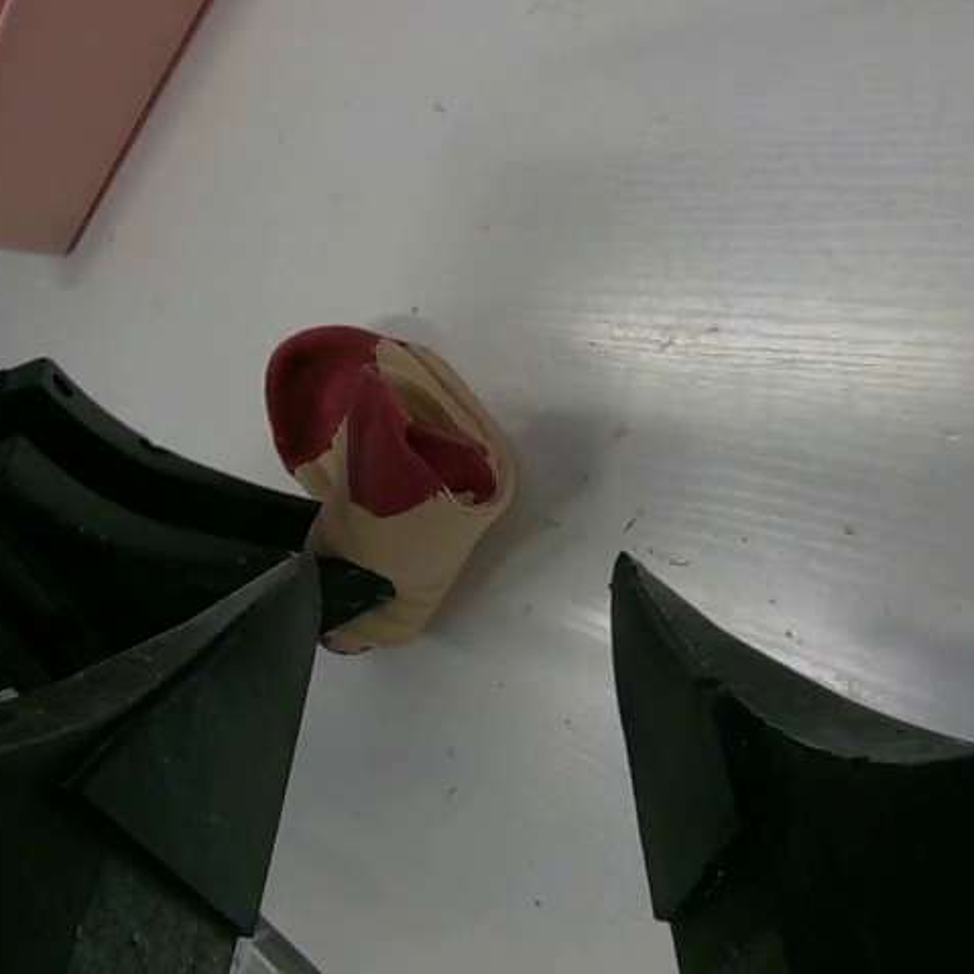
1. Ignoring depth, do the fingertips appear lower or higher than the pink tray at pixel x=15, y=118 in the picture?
Lower
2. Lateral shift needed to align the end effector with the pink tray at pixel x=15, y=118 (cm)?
left by 24.7
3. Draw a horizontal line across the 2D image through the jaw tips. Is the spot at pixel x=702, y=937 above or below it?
Below
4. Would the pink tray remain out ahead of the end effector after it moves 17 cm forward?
Yes
